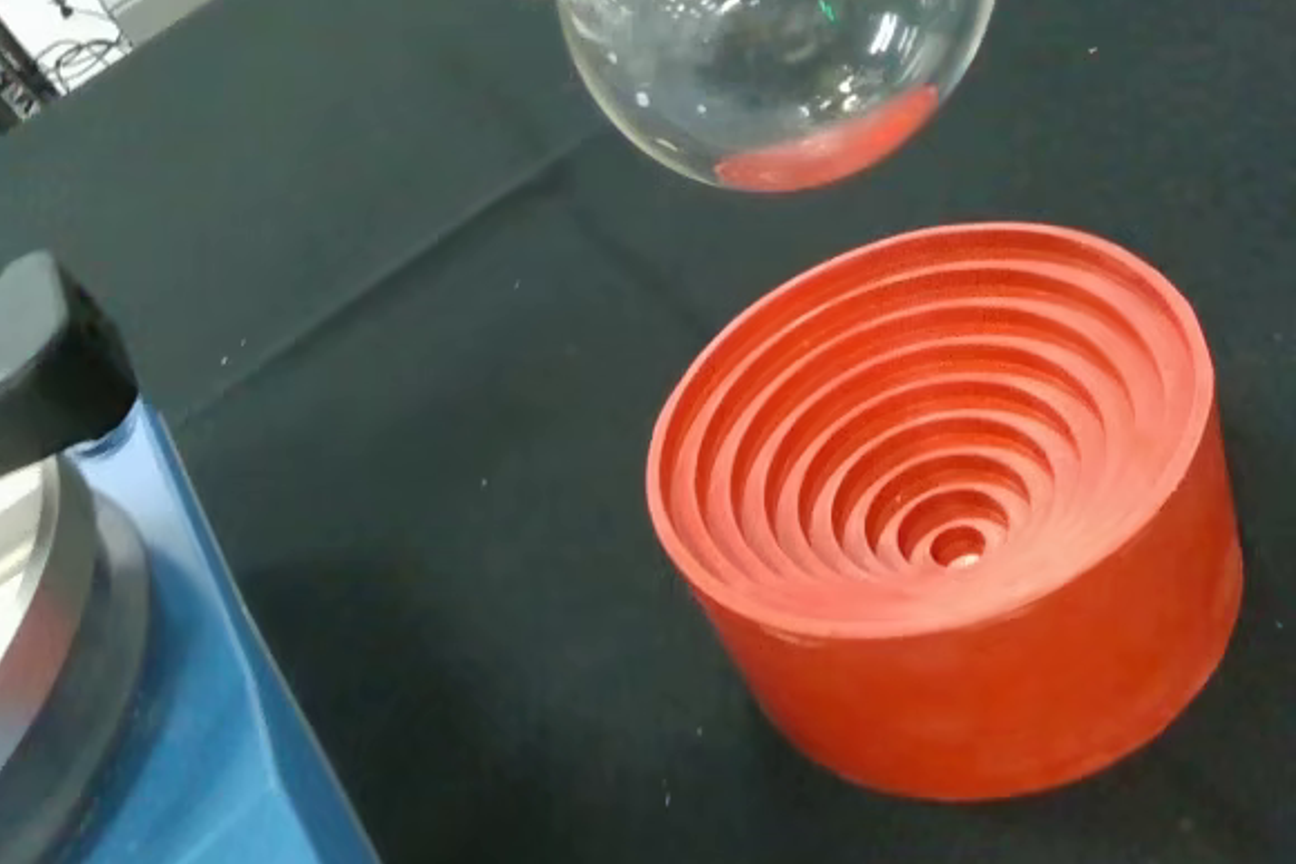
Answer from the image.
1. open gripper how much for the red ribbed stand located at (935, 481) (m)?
Around 0.088 metres across.
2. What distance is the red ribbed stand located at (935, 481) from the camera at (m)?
Roughly 0.261 metres from the viewpoint.
